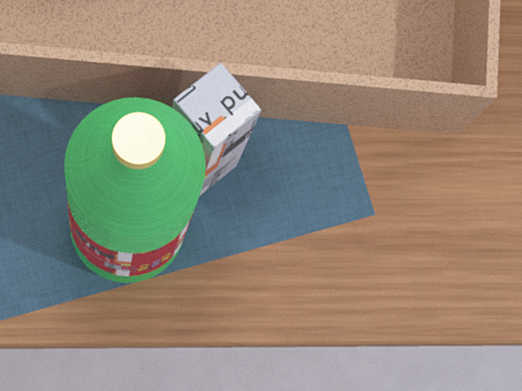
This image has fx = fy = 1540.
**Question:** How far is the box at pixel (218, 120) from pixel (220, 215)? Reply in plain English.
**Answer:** Between the box at pixel (218, 120) and pixel (220, 215), the distance is 0.19 meters.

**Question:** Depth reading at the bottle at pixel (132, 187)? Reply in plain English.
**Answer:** The z-distance from the camera to the bottle at pixel (132, 187) is 0.92 meters.

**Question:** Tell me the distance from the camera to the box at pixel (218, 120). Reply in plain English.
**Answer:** The box at pixel (218, 120) has a depth from the camera of 1.02 meters.

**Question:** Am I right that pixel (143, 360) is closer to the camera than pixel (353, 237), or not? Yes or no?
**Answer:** no

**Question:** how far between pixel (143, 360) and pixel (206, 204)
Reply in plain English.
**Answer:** The distance separating pixel (143, 360) and pixel (206, 204) is roughly 0.68 meters.

